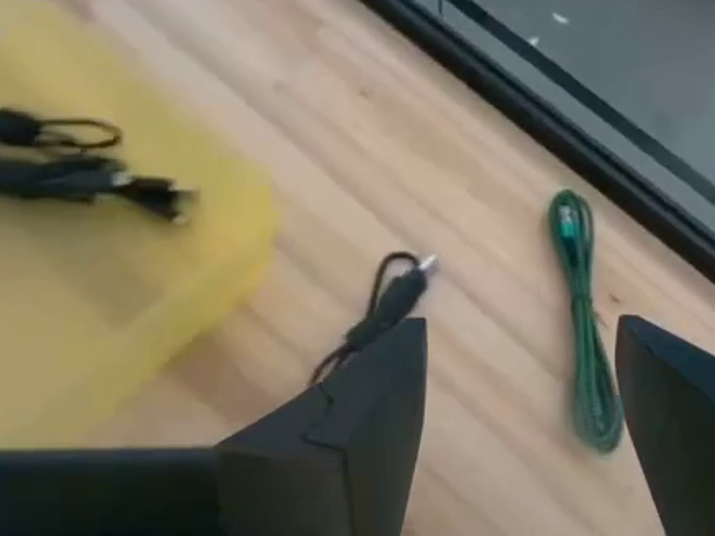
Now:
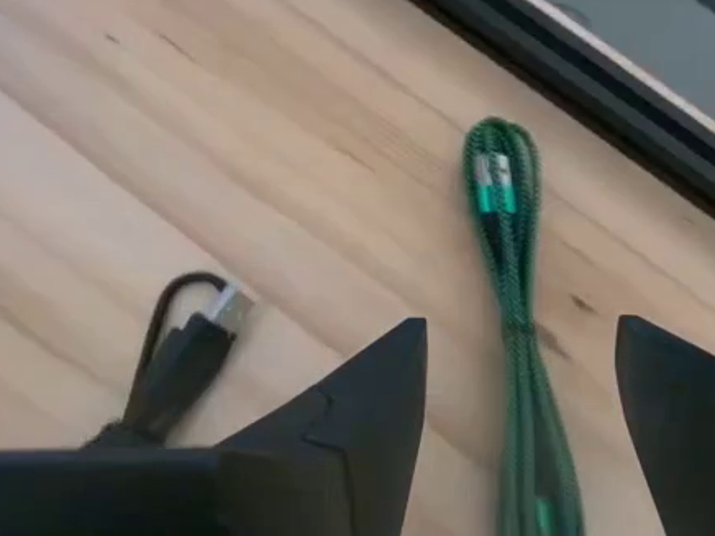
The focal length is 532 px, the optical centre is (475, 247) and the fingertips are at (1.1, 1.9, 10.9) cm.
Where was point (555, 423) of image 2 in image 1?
[606, 355]
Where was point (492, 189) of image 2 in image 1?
[570, 224]
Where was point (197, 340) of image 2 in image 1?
[410, 282]
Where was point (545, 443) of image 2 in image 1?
[600, 366]
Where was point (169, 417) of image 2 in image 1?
[390, 323]
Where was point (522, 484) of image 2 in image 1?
[588, 392]
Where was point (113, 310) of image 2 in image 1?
[354, 266]
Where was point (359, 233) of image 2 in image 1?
[490, 242]
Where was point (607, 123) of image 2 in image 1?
[625, 202]
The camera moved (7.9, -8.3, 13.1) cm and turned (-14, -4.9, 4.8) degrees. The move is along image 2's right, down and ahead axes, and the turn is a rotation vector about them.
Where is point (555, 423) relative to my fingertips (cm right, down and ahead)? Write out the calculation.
Same point in image 1: (606, 355)
Lens distortion: small
With the camera's turn undone = (606, 355) rotated by (14, 4.9, -4.8) degrees = (656, 211)
Disparity in y = 211 − 423 = -212 px
Pixels from centre = 211 − 247 = -36 px
Depth = (focal length × move down − pixels from centre × move ahead) / disparity = (532 × (-8.3) − (-36) × 13.1) / (-212) = (-4415.6 − (-471.6)) / (-212) = -3944 / (-212) = 18.6 cm
Right of the camera = (x − centre x) × depth / focal length = (555 − 475) × 18.6 / 532 = 2.8 cm
Down from the camera = (y − centre y) × depth / focal length = (423 − 247) × 18.6 / 532 = 6.2 cm
From the fingertips = (right, down, depth) − fingertips = (2.8, 6.2, 18.6) − (1.1, 1.9, 10.9) = (1.7, 4.3, 7.7) cm
Is that point where the fingertips would close? no
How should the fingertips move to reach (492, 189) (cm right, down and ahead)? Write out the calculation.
Same point in image 1: (570, 224)
Lens distortion: small
With the camera's turn undone = (570, 224) rotated by (14, 4.9, -4.8) degrees = (615, 77)
Disparity in x = 615 − 492 = 123 px
Pixels from centre = 615 − 475 = 140 px
Depth = (focal length × move right − pixels from centre × move ahead) / disparity = (532 × 7.9 − 140 × 13.1) / 123 = (4202.8 − 1834) / 123 = 2368.8 / 123 = 19.3 cm
Right of the camera = (x − centre x) × depth / focal length = (492 − 475) × 19.3 / 532 = 0.6 cm
Down from the camera = (y − centre y) × depth / focal length = (189 − 247) × 19.3 / 532 = -2.1 cm
From the fingertips = (right, down, depth) − fingertips = (0.6, -2.1, 19.3) − (1.1, 1.9, 10.9) = (-0.5, -4.0, 8.4) cm
Is that point where the fingertips would close? no
